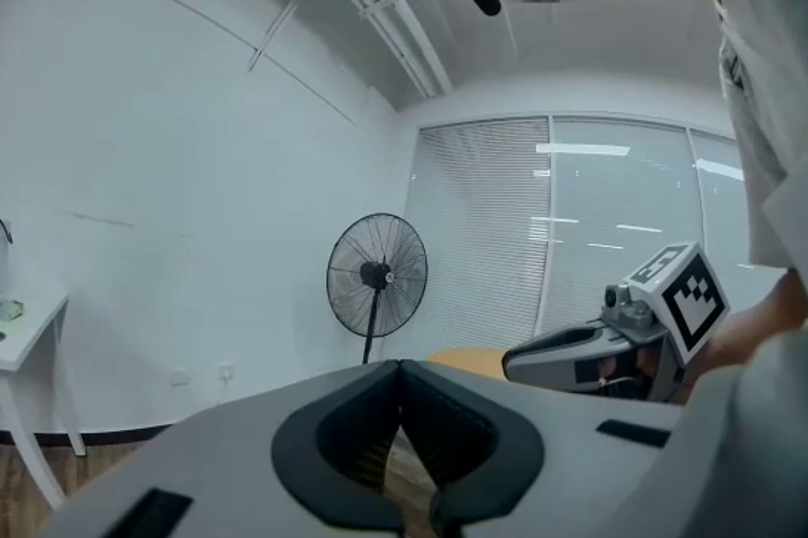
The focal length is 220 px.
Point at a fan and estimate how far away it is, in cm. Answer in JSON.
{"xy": [377, 271], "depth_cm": 145.1}
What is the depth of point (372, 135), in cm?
188.3
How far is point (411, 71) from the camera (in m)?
1.648
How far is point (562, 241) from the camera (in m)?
1.293
